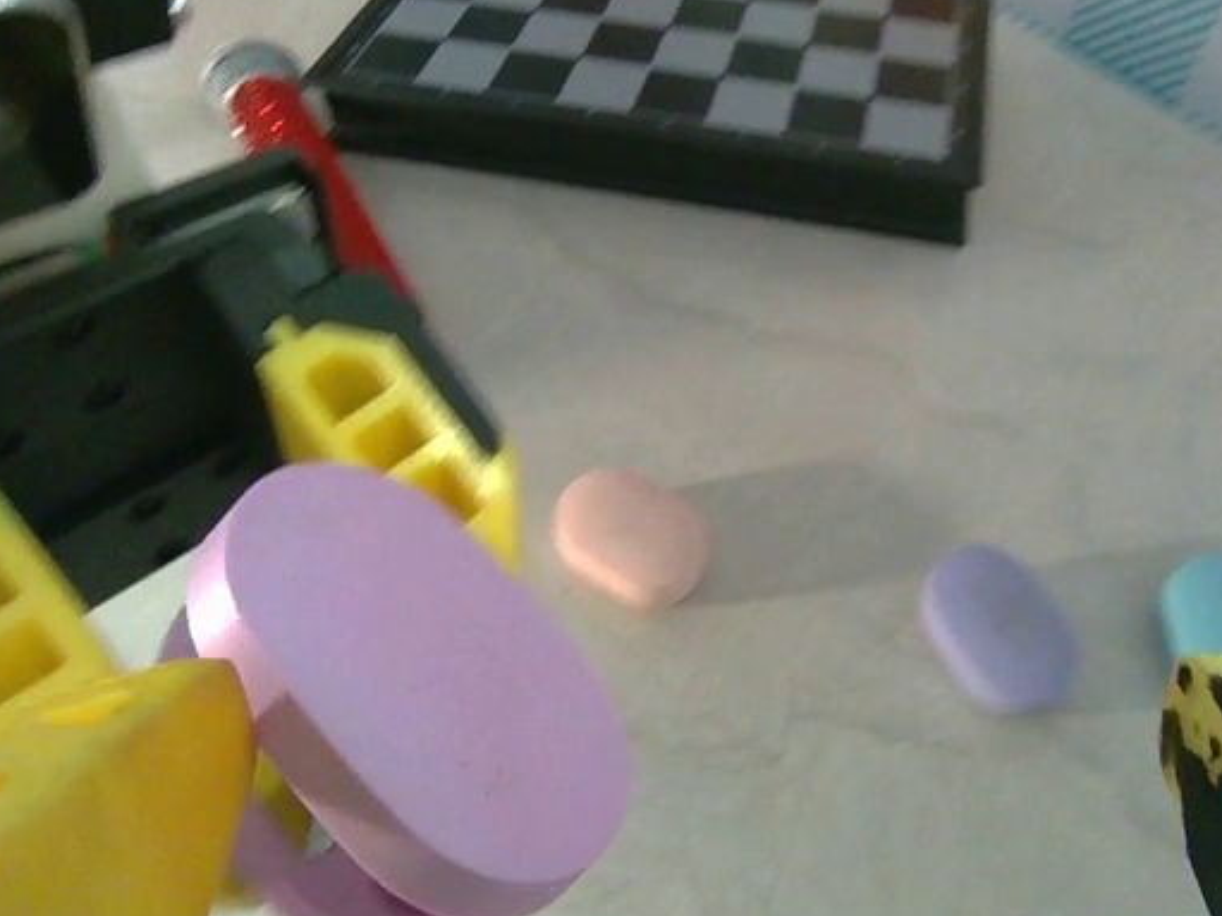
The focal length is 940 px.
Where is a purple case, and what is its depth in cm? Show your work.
Position in the image: (998, 627)
Edges: (948, 555), (1049, 706)
Size in the image = √((1049 − 948)² + (706 − 555)²) = 182 px
True size ≈ 5.9 cm
Distance from the camera = focal length × true size / size in the image = 940 × 5.9 / 182 = 30.5 cm
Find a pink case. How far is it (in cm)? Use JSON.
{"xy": [434, 716], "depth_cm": 10.0}
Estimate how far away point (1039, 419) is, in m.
0.410
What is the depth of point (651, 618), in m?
0.351
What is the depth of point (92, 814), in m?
0.071
